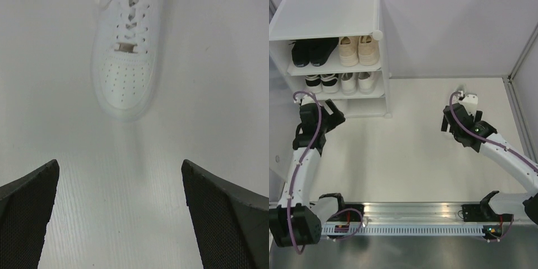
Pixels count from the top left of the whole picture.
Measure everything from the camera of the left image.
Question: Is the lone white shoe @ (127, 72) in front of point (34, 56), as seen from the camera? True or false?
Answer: True

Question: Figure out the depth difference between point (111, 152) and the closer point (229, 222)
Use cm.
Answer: 24 centimetres

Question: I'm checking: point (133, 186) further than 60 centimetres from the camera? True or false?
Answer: False

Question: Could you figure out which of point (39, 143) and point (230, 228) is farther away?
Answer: Point (39, 143)

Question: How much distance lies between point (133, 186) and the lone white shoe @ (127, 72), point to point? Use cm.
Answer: 16 centimetres

